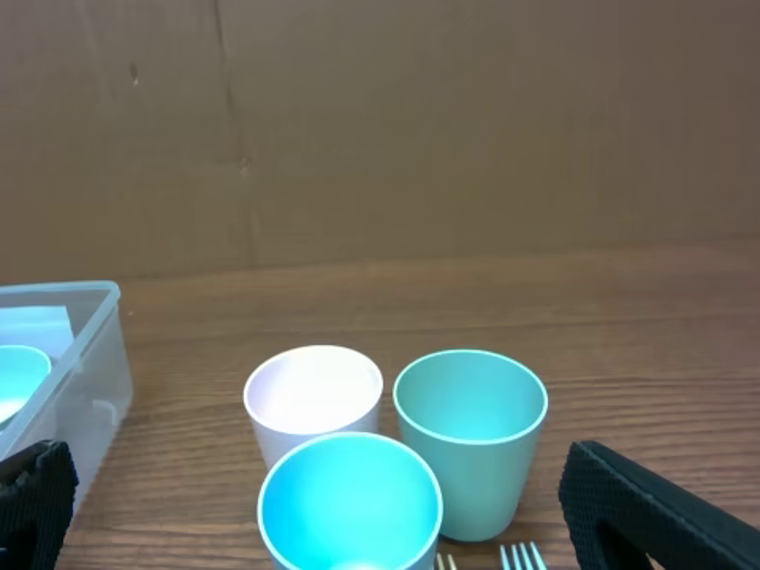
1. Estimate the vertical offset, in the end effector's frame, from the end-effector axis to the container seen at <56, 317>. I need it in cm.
down 12.1
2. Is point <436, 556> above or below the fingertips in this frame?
below
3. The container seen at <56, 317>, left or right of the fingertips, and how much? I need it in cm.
left 20.2
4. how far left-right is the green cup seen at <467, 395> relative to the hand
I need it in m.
right 0.092
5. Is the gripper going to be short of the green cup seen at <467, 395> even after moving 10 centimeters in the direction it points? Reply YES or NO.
YES
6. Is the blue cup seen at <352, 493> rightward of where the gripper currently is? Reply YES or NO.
YES
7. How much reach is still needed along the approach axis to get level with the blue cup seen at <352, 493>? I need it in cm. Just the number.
11.5
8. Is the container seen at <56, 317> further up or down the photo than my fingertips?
up
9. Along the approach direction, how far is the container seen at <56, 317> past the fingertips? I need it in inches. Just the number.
11.1
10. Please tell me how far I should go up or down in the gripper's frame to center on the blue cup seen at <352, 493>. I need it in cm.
down 12.8
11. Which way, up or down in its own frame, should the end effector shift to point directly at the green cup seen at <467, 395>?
down
